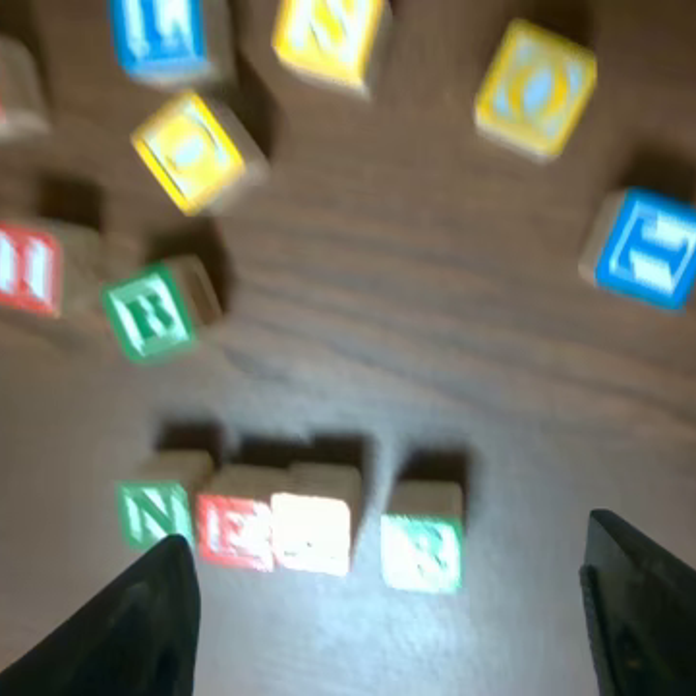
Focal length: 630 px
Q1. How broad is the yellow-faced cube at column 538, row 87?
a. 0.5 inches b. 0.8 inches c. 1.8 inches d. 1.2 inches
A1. d.

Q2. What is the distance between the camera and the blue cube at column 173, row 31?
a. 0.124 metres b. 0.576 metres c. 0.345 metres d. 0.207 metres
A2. d.

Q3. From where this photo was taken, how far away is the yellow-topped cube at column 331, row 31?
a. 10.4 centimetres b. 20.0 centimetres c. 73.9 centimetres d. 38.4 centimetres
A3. b.

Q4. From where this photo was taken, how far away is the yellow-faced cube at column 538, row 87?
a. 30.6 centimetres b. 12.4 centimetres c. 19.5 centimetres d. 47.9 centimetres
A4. c.

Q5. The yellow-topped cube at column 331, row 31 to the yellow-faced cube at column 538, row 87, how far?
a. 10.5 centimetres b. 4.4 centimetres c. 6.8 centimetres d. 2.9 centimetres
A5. c.

